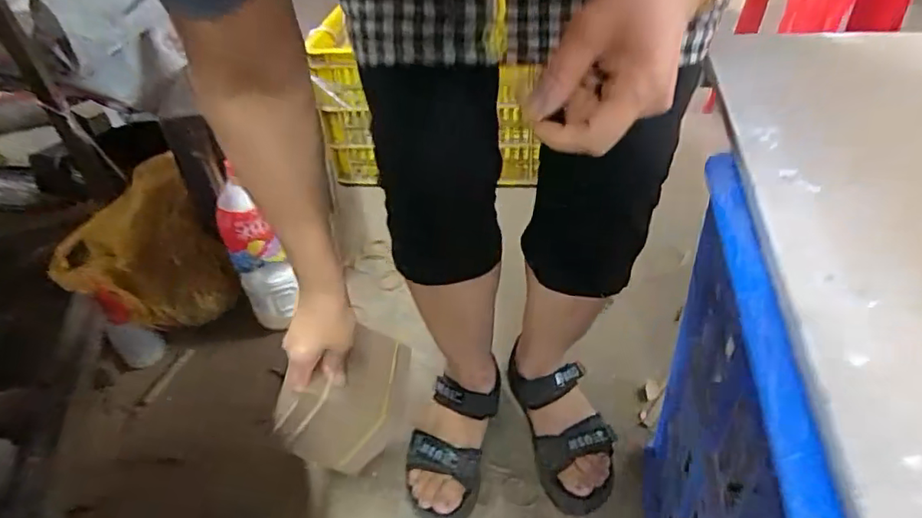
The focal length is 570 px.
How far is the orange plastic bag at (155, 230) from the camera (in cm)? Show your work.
Edges: (134, 169), (217, 319)
Real size ≈ 27.0 cm
Size in pixels = √((217 − 134)² + (319 − 169)²) = 171 px
Distance from the camera = focal length × real size / size in pixels = 570 × 27.0 / 171 = 90.0 cm
